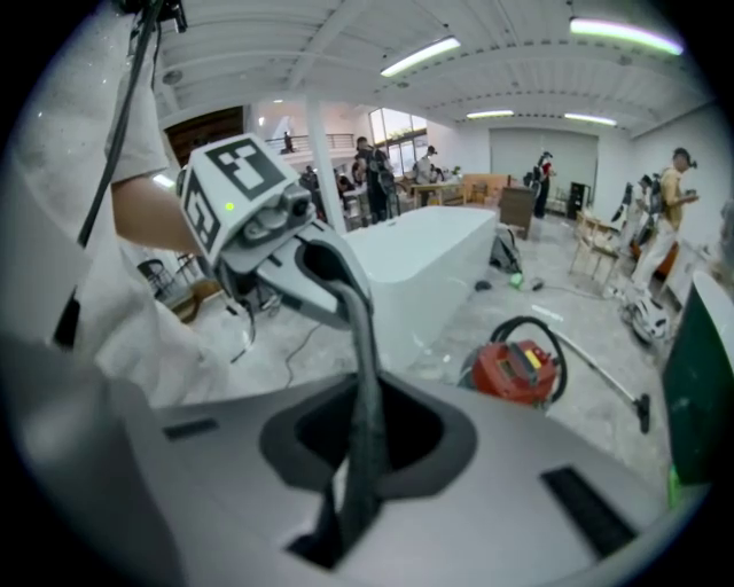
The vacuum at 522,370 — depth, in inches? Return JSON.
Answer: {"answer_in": 13.4}
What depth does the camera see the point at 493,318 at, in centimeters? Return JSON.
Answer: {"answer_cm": 104.8}
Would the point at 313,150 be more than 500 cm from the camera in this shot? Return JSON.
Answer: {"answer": false}
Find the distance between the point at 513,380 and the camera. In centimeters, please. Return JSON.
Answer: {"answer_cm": 34.0}
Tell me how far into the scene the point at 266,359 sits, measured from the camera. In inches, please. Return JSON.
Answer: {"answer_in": 41.0}
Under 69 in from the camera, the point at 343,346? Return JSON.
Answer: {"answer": true}
